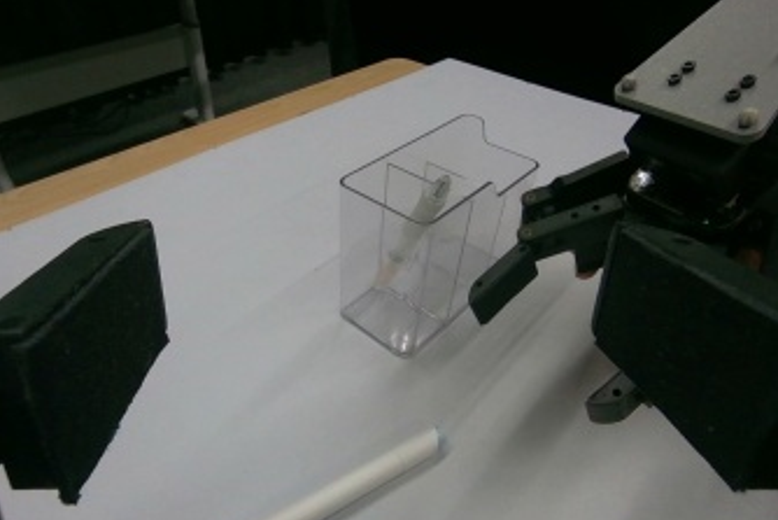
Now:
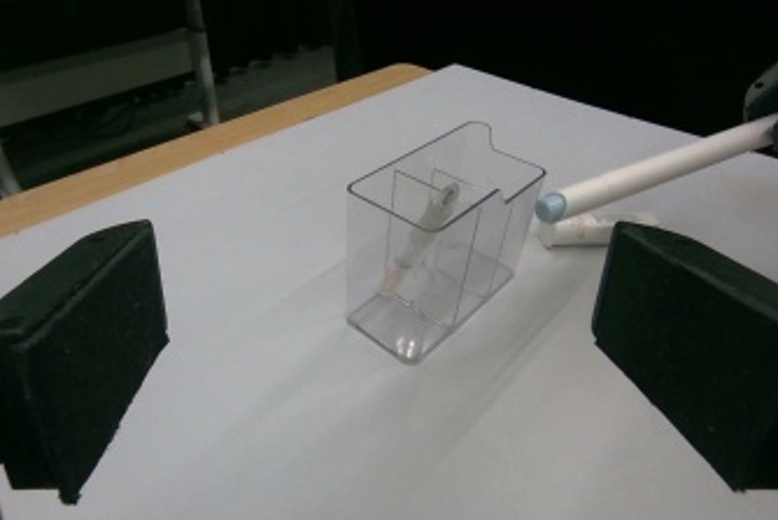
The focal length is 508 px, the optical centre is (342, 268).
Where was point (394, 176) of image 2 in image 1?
[387, 169]
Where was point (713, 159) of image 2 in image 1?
moved
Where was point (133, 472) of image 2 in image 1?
[128, 467]
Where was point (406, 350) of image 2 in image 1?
[400, 344]
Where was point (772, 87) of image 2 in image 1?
moved
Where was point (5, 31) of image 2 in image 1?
out of view
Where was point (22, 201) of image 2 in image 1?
[14, 198]
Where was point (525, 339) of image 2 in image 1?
[519, 331]
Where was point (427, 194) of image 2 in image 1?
[419, 187]
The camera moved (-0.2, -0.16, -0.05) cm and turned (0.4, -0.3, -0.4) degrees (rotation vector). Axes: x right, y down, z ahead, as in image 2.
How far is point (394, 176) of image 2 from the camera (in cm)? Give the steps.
In image 1: (387, 169)
Lens distortion: small
With the camera's turn undone = (387, 169) rotated by (-0.4, 0.3, 0.4) degrees = (390, 173)
Shift in x = 390 - 394 = -4 px, too small to triangulate
Depth: about 30.3 cm
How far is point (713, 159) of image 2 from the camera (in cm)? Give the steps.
In image 1: it moved, so can't triangulate
Depth: about 21.8 cm
